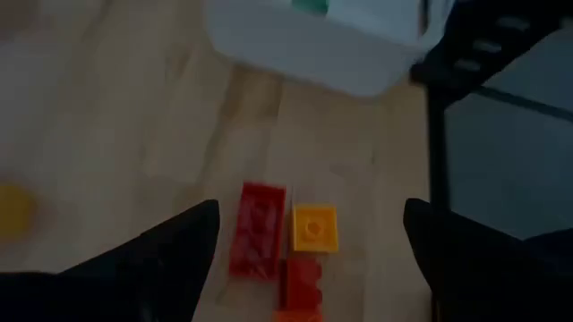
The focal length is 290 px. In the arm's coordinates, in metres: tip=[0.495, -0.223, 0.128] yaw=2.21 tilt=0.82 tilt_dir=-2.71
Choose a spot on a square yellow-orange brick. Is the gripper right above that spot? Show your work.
Square yellow-orange brick: at (315, 227)
Where the gripper would land: (273, 253)
Offset right in the picture ≈ 0.029 m
Offset up in the picture ≈ 0.019 m
Picture right, in the arm's axes = (cos(yaw), sin(yaw)) = (cos(2.21), sin(2.21)) = (-0.597, 0.803)
Picture up, in the arm's axes = (-sin(yaw), cos(yaw)) = (-0.803, -0.597)
Move = offset right · picture right + offset up · picture up = 0.029 · (-0.597, 0.803) + 0.019 · (-0.803, -0.597) = (-0.033, 0.012) m
New position = tip + move = (0.495, -0.223) + (-0.033, 0.012) = (0.462, -0.211) m
Distance to move = √((-0.033)² + 0.012²) = 0.035 m
Lined up (within 0.02 m)? 0.035 ≥ 0.02, so no
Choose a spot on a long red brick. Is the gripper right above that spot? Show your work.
Long red brick: at (258, 229)
Where the gripper would land: (273, 253)
Offset right in the picture ≈ -0.011 m
Offset up in the picture ≈ 0.016 m
Picture right, in the arm's axes = (cos(yaw), sin(yaw)) = (cos(2.21), sin(2.21)) = (-0.597, 0.803)
Picture up, in the arm's axes = (-sin(yaw), cos(yaw)) = (-0.803, -0.597)
Move = offset right · picture right + offset up · picture up = -0.011 · (-0.597, 0.803) + 0.016 · (-0.803, -0.597) = (-0.006, -0.018) m
New position = tip + move = (0.495, -0.223) + (-0.006, -0.018) = (0.489, -0.241) m
Distance to move = √((-0.006)² + (-0.018)²) = 0.019 m
Lined up (within 0.02 m)? 0.019 < 0.02, so yes
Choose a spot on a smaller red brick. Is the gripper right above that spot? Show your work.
Smaller red brick: at (304, 285)
Where the gripper would land: (273, 253)
Offset right in the picture ≈ 0.019 m
Offset up in the picture ≈ -0.020 m
Picture right, in the arm's axes = (cos(yaw), sin(yaw)) = (cos(2.21), sin(2.21)) = (-0.597, 0.803)
Picture up, in the arm's axes = (-sin(yaw), cos(yaw)) = (-0.803, -0.597)
Move = offset right · picture right + offset up · picture up = 0.019 · (-0.597, 0.803) + (-0.020) · (-0.803, -0.597) = (0.005, 0.027) m
New position = tip + move = (0.495, -0.223) + (0.005, 0.027) = (0.500, -0.196) m
Distance to move = √(0.005² + 0.027²) = 0.027 m
Lined up (within 0.02 m)? 0.027 ≥ 0.02, so no
